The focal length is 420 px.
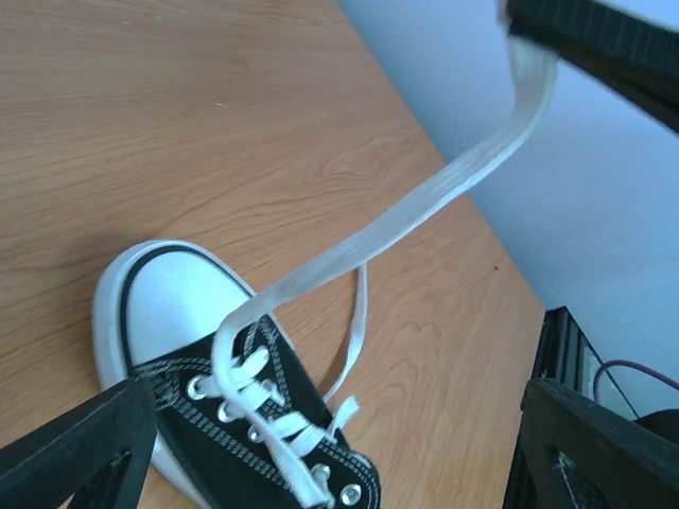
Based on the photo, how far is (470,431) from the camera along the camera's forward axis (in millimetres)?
357

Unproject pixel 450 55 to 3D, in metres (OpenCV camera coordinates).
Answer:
(0.175, -0.306, 0.627)

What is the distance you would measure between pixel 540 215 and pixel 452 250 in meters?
0.239

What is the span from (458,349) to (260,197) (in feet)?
0.789

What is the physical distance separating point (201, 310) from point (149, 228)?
0.248 feet

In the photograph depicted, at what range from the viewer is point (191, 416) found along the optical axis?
6.76 inches

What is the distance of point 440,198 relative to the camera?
0.119 metres

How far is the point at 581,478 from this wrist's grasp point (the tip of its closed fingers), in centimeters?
4.9

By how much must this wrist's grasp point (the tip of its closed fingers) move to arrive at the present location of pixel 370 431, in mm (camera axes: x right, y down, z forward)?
(23, 84, 185)

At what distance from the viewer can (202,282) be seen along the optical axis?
200 millimetres

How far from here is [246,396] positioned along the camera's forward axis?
0.591 ft

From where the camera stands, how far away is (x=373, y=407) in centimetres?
29.3

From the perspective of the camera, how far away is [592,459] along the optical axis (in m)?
0.067

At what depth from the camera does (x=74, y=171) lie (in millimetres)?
223

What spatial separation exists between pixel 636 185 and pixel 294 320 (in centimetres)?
54.8

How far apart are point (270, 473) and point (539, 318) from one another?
20.17 inches

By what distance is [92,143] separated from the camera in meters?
0.238

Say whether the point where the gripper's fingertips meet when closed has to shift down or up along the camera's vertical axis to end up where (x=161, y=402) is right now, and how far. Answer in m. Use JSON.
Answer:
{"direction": "down", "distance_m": 0.025}

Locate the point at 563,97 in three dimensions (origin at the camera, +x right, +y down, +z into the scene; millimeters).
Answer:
(319, -223, 574)

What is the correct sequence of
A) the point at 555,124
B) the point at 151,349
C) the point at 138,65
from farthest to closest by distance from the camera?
1. the point at 555,124
2. the point at 138,65
3. the point at 151,349

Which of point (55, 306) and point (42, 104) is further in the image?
point (42, 104)

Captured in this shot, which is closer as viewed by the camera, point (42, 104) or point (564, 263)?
point (42, 104)

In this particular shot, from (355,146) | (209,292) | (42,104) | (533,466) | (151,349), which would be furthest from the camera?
(355,146)

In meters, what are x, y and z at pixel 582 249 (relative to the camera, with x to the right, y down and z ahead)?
(0.378, -0.011, 0.629)

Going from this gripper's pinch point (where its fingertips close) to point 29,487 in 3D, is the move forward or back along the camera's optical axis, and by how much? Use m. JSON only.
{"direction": "back", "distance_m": 0.040}

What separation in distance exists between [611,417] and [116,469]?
9.2cm
